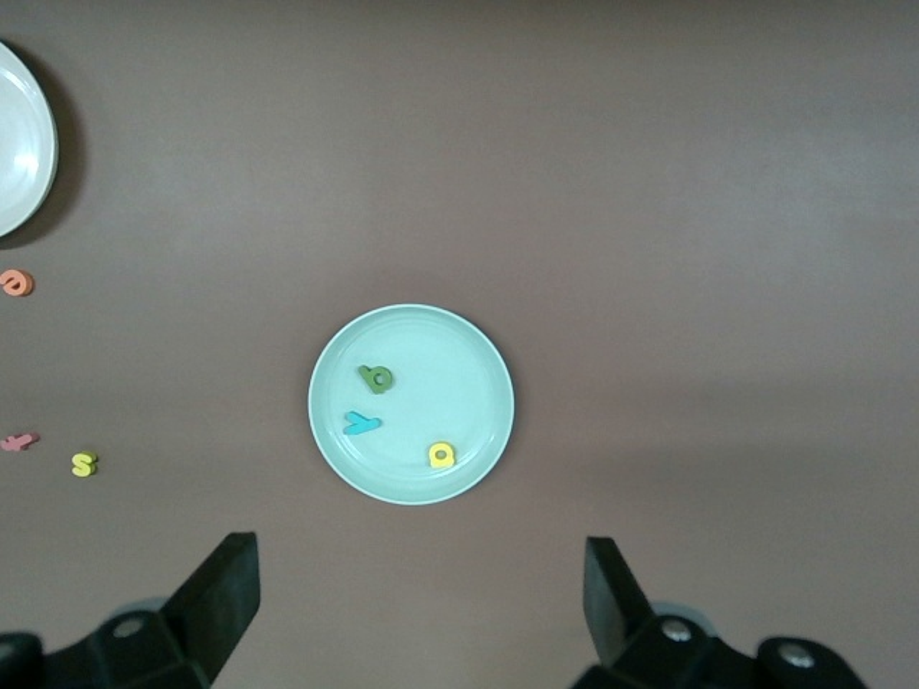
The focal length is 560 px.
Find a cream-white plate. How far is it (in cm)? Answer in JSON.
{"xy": [26, 122], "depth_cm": 51.7}
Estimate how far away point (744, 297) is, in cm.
53.9
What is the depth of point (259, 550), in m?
0.58
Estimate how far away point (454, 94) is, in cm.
52.0
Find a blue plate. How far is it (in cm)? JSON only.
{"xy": [409, 379], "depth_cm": 55.2}
